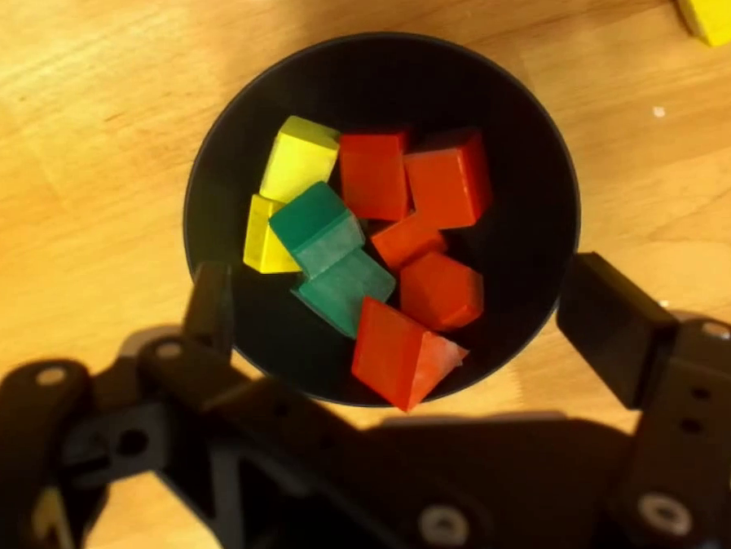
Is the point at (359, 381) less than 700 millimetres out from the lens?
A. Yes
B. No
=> A
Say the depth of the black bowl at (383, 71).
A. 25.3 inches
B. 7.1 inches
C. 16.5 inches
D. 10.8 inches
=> D
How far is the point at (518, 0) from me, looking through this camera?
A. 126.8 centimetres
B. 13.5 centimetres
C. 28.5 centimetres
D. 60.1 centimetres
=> C
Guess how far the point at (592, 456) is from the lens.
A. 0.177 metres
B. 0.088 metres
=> B
